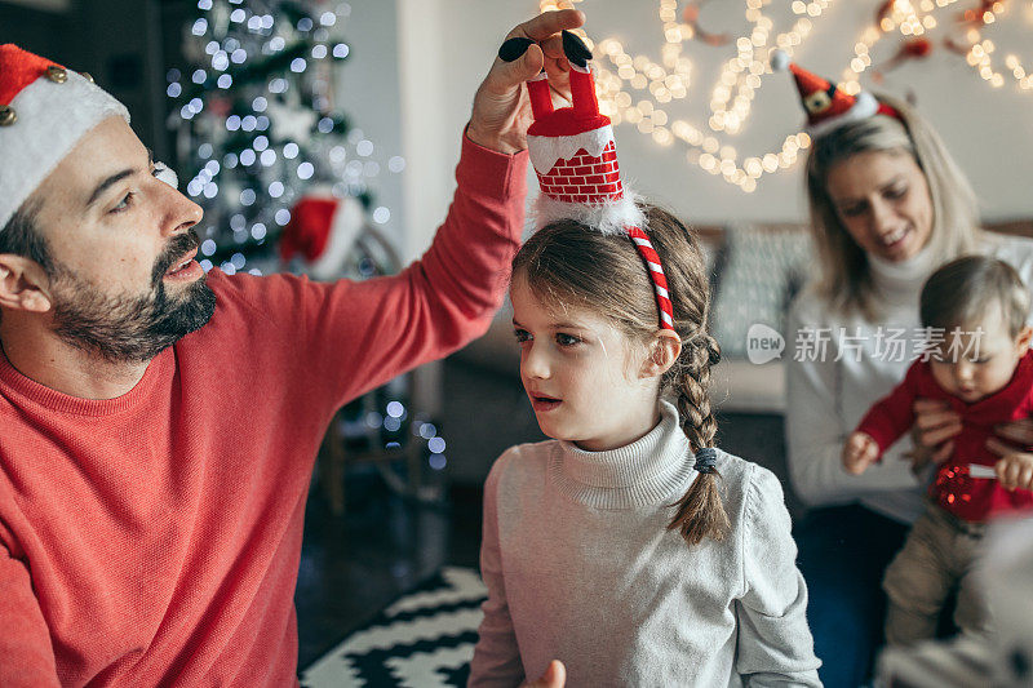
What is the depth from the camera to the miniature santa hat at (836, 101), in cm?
87.4
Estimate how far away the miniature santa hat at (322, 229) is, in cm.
273.2
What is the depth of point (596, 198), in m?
0.775
